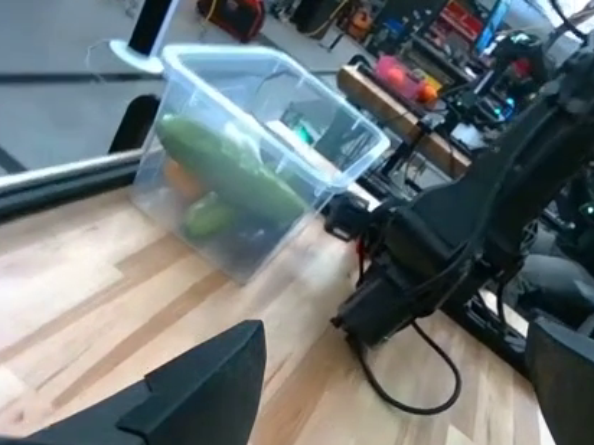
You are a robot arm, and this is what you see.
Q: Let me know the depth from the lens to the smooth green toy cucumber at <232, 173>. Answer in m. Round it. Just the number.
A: 0.40
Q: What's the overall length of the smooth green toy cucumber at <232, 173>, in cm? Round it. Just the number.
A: 14
